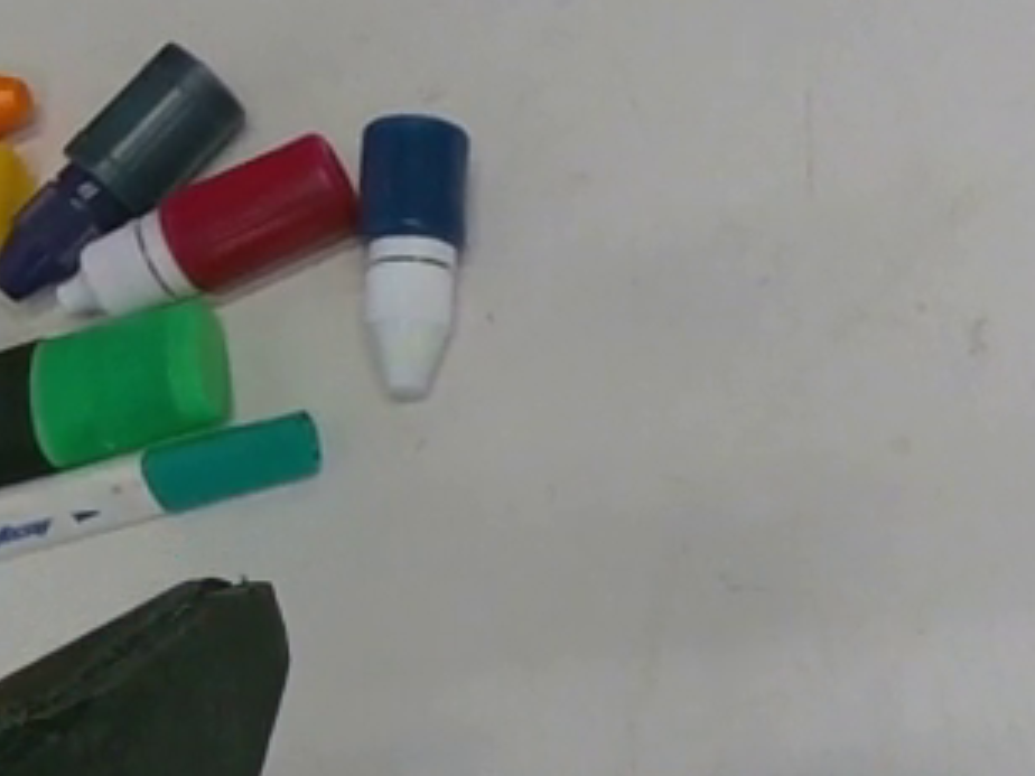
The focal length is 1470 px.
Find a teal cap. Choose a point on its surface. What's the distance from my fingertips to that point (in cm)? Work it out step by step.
Where the fingertips would meet: pixel (691, 614), depth ≈ 14.9 cm
Teal cap: pixel (236, 461), depth ≈ 27.1 cm
Ahead = object depth - fingertip depth = 27.1 - 14.9 = 12.2 cm
Right of the fingertips ≈ -8.6 cm
Down from the fingertips ≈ -1.3 cm
Straight-line distance = √(ahead² + right² + down²) = √(12.2² + (-8.6)² + (-1.3)²) = 15.0 cm
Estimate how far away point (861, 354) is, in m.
0.27
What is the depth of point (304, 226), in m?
0.28
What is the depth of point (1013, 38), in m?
0.29
